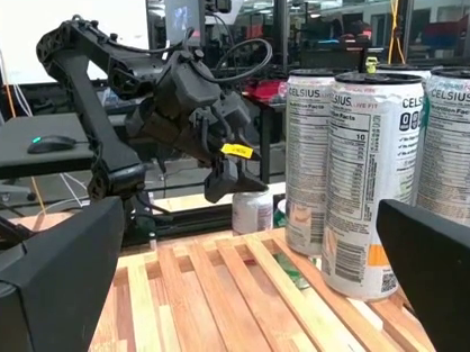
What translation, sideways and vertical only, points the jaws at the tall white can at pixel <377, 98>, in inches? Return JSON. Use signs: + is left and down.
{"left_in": -3.2, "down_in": -0.3}
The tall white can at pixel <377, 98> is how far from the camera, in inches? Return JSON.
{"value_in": 8.6}
